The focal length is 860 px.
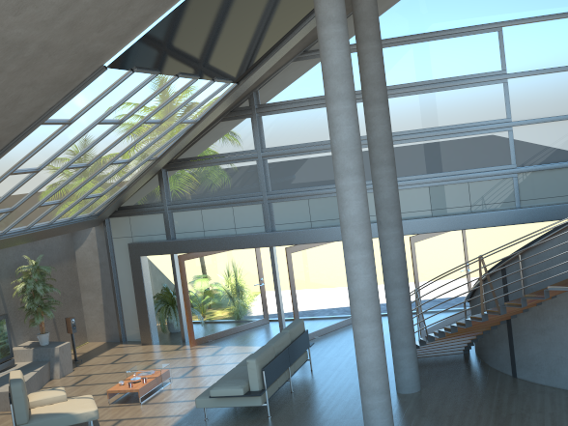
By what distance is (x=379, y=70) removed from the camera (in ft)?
41.3

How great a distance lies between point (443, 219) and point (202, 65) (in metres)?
5.61

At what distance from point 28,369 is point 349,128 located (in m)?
9.14

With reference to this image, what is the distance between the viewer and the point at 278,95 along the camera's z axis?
17260 mm

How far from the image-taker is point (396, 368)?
12972 mm

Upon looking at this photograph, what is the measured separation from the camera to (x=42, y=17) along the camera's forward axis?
9000 millimetres

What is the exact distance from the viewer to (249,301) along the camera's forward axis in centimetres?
1938

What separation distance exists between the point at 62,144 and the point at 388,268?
17.2 ft

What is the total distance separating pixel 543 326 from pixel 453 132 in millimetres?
5086

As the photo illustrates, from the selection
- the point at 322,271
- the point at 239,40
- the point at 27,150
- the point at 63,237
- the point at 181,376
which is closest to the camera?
the point at 27,150

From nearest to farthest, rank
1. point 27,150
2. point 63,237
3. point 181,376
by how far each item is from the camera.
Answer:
1. point 27,150
2. point 181,376
3. point 63,237

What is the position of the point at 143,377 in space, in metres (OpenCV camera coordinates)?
(-2.40, 2.80, 14.68)

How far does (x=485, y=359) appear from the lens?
14026 millimetres

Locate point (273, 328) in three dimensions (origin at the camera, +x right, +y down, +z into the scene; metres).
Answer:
(-0.22, 2.58, 19.01)

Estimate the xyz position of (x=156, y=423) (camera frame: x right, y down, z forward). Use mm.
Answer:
(-1946, 3207, 13075)

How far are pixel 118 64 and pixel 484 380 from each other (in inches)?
282

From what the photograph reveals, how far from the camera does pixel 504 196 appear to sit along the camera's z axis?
53.1ft

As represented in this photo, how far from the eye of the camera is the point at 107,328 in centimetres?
1988

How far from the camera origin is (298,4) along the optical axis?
45.5 ft

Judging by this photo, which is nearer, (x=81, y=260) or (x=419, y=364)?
(x=419, y=364)

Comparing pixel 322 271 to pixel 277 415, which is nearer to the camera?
pixel 277 415

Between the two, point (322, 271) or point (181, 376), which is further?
point (322, 271)

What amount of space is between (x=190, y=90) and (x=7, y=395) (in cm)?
613
